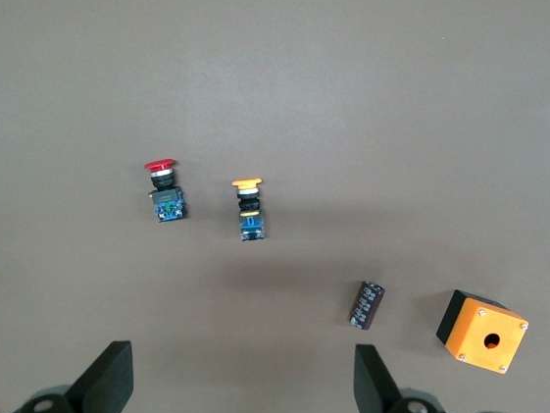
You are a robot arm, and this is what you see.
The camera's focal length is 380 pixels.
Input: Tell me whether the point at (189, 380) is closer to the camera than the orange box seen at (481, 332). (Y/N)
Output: N
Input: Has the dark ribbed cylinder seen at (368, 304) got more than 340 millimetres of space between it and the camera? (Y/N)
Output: Y
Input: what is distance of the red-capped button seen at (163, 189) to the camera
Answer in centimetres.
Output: About 49.4 centimetres.
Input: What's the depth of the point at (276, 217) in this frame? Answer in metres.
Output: Estimated at 0.523 metres.
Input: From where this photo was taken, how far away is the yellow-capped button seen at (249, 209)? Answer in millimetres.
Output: That's 494 millimetres.
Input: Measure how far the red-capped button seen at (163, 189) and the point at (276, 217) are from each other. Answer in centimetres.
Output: That's roughly 15.5 centimetres.
